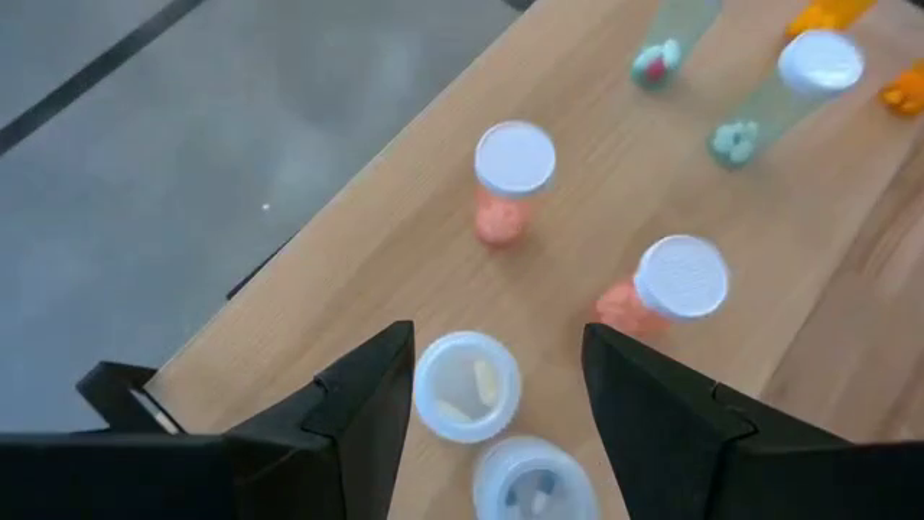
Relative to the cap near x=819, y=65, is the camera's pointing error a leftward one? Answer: Yes.
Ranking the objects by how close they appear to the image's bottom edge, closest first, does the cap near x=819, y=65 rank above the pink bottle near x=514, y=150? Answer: No.
